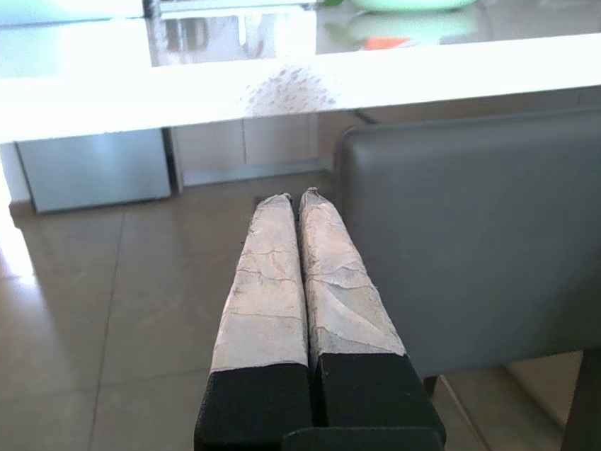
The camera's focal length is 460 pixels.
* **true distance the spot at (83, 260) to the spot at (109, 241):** 0.16 m
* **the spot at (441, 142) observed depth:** 0.38 m
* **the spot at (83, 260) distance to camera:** 1.70 m
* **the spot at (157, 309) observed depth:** 1.44 m
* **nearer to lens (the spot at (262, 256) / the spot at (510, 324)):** the spot at (262, 256)
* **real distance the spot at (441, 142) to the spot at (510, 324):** 0.22 m
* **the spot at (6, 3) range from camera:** 1.63 m
